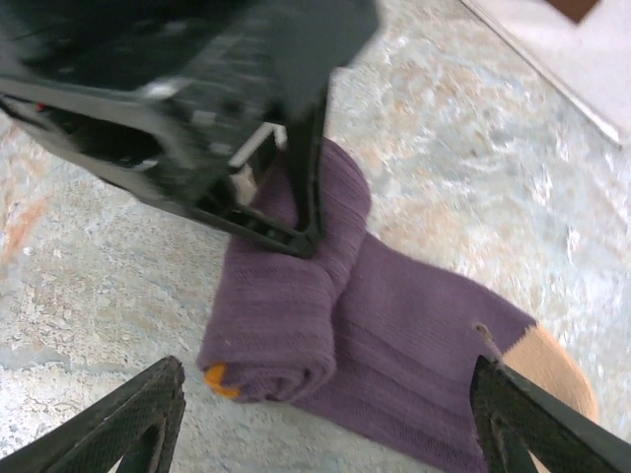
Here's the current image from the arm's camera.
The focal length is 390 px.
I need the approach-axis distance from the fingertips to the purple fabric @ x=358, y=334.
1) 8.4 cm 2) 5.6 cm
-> 2) 5.6 cm
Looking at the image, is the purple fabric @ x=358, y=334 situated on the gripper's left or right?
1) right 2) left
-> 1) right
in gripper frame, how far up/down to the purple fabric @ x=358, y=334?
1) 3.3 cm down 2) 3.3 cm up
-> 1) 3.3 cm down
